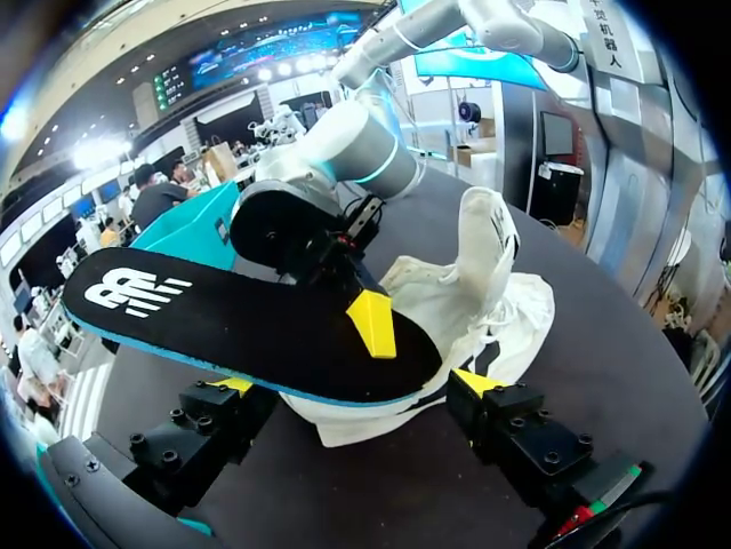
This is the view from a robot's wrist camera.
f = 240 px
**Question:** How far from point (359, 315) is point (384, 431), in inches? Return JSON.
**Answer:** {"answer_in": 4.8}

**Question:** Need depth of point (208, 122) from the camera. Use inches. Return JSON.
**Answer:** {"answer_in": 161.0}

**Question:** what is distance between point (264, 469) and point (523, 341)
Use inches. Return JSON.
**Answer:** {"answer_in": 10.5}

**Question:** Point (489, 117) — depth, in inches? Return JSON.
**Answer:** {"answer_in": 91.9}

